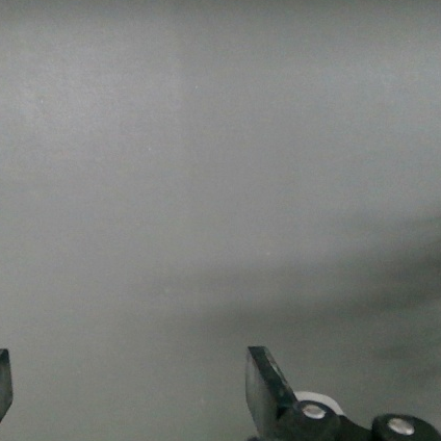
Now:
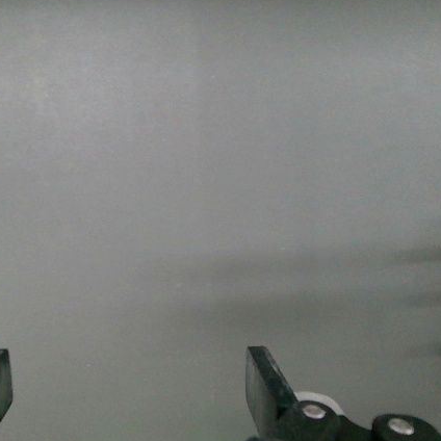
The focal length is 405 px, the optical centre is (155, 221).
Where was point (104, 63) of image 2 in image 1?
[91, 76]
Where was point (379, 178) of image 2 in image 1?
[360, 183]
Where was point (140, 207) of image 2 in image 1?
[129, 215]
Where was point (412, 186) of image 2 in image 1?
[392, 190]
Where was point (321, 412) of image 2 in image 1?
on the gripper
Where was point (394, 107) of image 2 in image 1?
[373, 114]
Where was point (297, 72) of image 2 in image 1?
[278, 81]
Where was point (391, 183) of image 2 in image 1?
[372, 187]
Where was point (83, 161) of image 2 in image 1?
[72, 171]
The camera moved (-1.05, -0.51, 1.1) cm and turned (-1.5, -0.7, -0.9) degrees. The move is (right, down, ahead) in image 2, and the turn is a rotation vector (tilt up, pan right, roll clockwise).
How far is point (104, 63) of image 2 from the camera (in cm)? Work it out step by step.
Match in image 1: (91, 76)
Lens distortion: small
Without the rotation = (91, 76) rotated by (1.5, 0.7, 0.9) degrees = (98, 63)
Parallax in x = 98 - 104 = -6 px, too small to triangulate
Estimated depth ≈ 53.6 cm
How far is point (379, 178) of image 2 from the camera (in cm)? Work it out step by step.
Match in image 1: (360, 183)
Lens distortion: small
Without the rotation = (360, 183) rotated by (1.5, 0.7, 0.9) degrees = (367, 175)
Parallax in x = 367 - 379 = -12 px
Pixels from centre = 367 - 155 = 212 px
Depth = (focal length × move right - pixels from centre × move ahead) / parallax = (405 × (-1.05) - 212 × 1.1) / (-12) = (-425.25 - 233.2) / (-12) = -658.45 / (-12) = 54.9 cm
